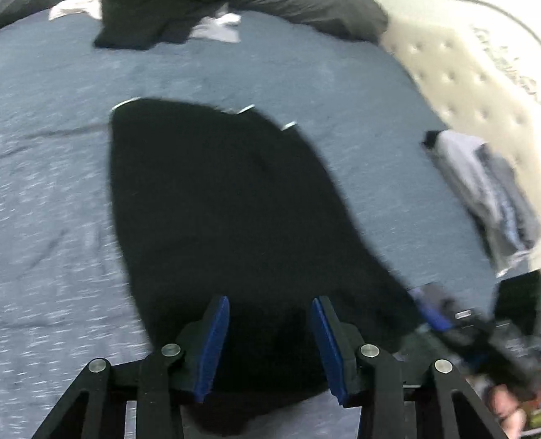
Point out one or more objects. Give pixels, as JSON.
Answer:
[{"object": "tufted headboard", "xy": [476, 74]}, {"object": "blue-grey bedspread", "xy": [18, 198]}]

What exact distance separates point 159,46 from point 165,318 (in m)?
0.45

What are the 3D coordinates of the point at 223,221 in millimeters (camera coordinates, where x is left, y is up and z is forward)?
(34, -2, 188)

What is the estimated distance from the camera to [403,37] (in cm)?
74.9

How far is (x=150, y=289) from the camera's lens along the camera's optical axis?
15.5 cm

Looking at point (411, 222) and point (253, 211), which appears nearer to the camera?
point (253, 211)

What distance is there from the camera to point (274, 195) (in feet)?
0.70

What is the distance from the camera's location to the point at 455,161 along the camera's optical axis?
0.46m

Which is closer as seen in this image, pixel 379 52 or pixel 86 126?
pixel 86 126

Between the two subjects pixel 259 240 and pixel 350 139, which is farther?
pixel 350 139

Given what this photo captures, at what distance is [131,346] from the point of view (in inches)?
6.45

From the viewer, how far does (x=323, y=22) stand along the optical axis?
68.6 cm

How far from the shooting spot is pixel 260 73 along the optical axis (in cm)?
41.4

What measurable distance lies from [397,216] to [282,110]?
0.23 m

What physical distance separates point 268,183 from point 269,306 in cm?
10.0

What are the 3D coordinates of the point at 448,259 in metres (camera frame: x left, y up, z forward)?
(-0.293, -0.061, 0.350)

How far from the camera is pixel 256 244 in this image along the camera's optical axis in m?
0.19

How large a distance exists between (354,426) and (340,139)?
0.39 metres
